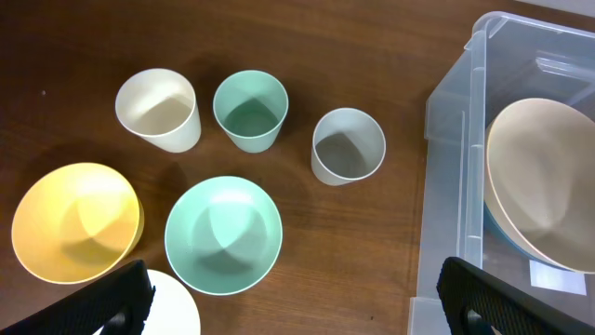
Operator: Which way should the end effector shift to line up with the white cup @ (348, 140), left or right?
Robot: right
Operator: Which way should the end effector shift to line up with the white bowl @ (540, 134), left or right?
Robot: right
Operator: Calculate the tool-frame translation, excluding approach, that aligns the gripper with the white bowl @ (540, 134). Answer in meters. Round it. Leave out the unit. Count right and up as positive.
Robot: [0.31, -0.06]
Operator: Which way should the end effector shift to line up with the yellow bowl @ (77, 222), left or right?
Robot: left
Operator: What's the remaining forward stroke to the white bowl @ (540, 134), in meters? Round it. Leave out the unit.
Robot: 0.30
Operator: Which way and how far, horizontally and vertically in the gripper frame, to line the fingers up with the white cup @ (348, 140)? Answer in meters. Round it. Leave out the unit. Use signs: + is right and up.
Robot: [0.06, -0.06]
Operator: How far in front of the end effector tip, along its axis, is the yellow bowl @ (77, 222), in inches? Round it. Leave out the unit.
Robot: 8
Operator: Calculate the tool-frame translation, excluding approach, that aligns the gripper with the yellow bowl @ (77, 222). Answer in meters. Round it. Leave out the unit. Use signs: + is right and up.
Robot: [-0.25, -0.13]
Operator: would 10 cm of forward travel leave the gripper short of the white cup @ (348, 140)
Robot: Yes
